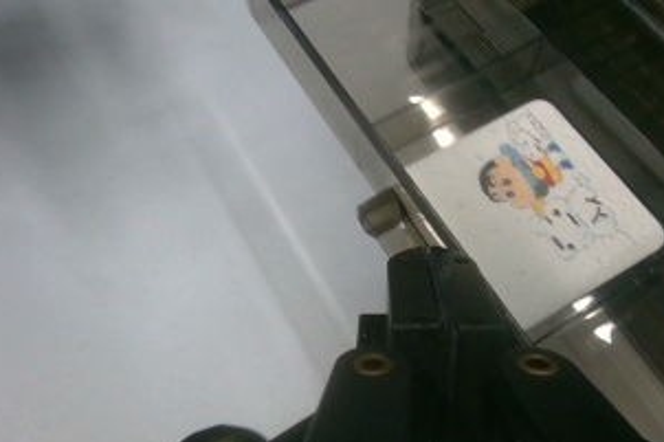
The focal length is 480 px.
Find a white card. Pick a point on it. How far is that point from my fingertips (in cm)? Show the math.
Where the fingertips would meet: pixel (417, 291), depth ≈ 11.2 cm
White card: pixel (552, 227), depth ≈ 12.8 cm
Forward = object depth - fingertip depth = 12.8 - 11.2 = 1.6 cm
Right of the fingertips ≈ 3.8 cm
Down from the fingertips ≈ -1.6 cm
Straight-line distance = sqrt(forward^2 + right^2 + down^2) = sqrt(1.6^2 + 3.8^2 + (-1.6)^2) = 4.4 cm
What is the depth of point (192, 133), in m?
0.234
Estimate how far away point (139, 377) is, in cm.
18.9
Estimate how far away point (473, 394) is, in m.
0.076
